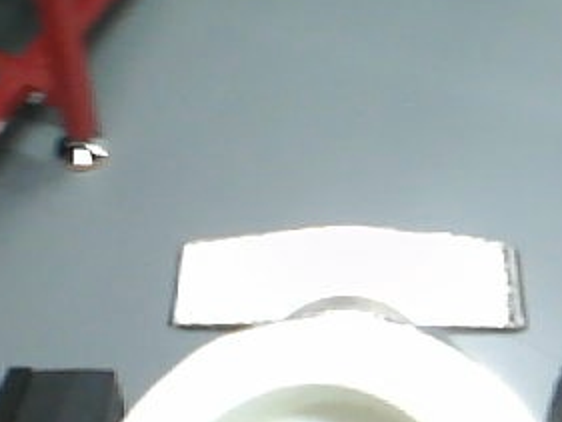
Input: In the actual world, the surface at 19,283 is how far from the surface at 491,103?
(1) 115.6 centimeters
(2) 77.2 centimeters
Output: 2
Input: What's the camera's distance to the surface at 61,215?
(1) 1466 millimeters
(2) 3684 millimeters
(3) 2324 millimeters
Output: 1
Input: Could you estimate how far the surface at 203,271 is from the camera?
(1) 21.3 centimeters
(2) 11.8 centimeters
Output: 1
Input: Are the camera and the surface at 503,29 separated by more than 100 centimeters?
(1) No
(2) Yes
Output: 2
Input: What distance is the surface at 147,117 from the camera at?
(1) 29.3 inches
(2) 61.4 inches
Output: 2
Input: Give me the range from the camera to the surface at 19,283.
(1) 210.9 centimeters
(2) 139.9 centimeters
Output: 2
